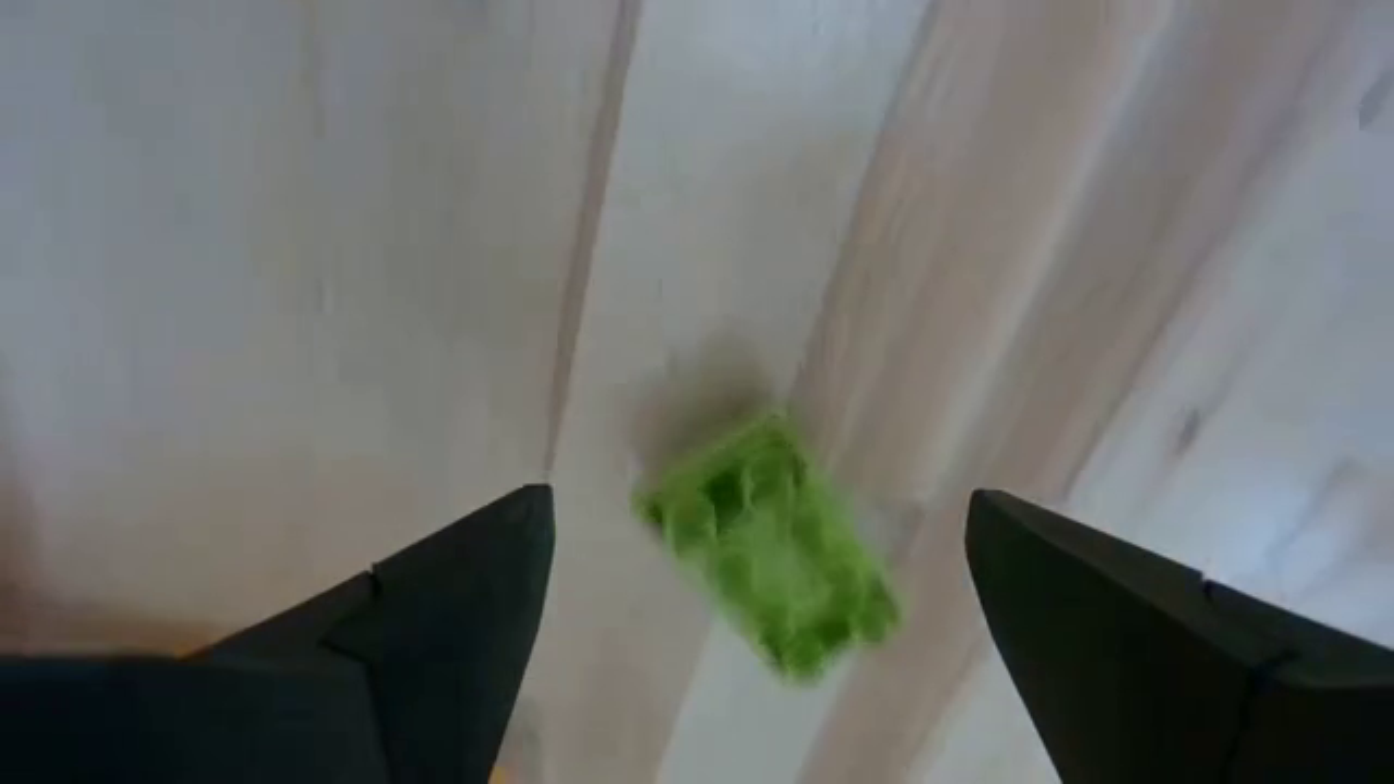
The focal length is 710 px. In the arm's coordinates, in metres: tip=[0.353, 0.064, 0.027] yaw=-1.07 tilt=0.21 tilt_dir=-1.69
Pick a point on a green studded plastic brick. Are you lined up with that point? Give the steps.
Green studded plastic brick: pixel (743, 510)
Where the gripper would land: (714, 403)
Gap right in the picture ≈ 0.001 m
Gap up in the picture ≈ -0.012 m
Picture right, in the arm's axes = (cos(yaw), sin(yaw)) = (cos(-1.07), sin(-1.07)) = (0.480, -0.877)
Picture up, in the arm's axes = (-sin(yaw), cos(yaw)) = (0.877, 0.480)
Move = gap right · picture right + gap up · picture up = 0.001 · (0.480, -0.877) + (-0.012) · (0.877, 0.480) = (-0.010, -0.007) m
Goal = tip + move = (0.353, 0.064) + (-0.010, -0.007) = (0.343, 0.057) m
Length of the move = √((-0.010)² + (-0.007)²) = 0.012 m
Lined up (within 0.02 m)? 0.012 < 0.02, so yes
